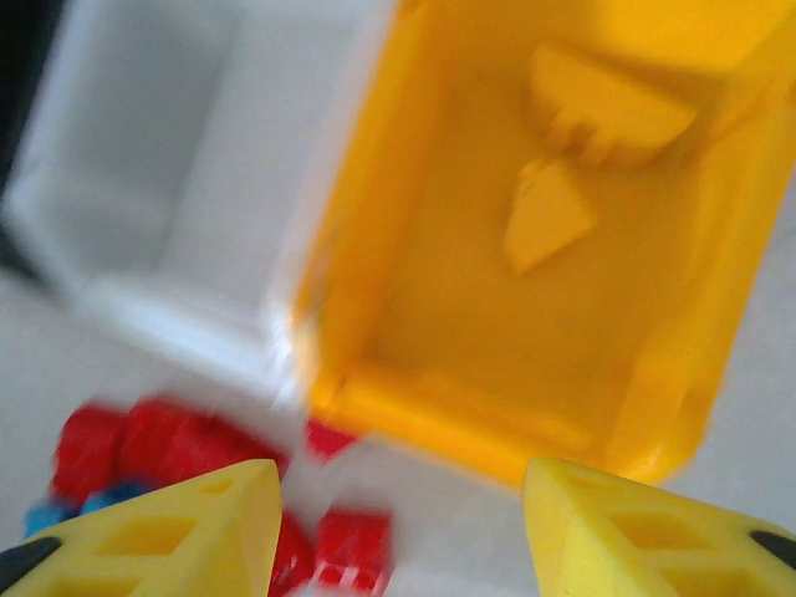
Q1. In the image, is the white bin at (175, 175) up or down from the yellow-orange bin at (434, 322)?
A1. up

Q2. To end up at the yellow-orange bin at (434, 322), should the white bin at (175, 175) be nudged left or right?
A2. right

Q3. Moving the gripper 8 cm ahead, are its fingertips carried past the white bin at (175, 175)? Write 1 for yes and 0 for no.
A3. 0

